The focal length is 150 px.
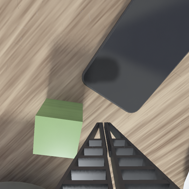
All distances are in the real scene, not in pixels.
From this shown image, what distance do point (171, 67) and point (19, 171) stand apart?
228 mm

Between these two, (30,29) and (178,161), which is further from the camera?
(178,161)

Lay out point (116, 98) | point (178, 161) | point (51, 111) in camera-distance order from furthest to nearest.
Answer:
point (178, 161) → point (116, 98) → point (51, 111)

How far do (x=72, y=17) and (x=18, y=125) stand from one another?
136 mm

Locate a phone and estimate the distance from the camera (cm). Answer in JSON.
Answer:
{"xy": [146, 49], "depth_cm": 14.8}

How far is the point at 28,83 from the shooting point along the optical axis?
158 millimetres

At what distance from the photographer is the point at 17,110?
0.168m

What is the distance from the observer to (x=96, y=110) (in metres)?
0.176

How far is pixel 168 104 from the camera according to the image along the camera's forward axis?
0.180 metres

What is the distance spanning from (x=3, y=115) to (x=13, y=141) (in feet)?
0.120

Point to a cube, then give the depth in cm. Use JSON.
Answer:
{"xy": [58, 128], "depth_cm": 13.2}

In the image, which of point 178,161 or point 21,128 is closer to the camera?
point 21,128

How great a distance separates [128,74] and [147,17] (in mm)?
55

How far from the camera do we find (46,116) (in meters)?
0.129

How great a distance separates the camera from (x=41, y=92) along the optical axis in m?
0.163

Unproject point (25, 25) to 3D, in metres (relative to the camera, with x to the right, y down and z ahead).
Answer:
(-0.066, -0.067, 0.139)

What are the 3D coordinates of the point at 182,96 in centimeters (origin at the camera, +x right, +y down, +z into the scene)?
(10.2, 0.2, 17.8)

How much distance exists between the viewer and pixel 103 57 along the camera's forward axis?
0.484 ft

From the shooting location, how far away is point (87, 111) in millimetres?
175
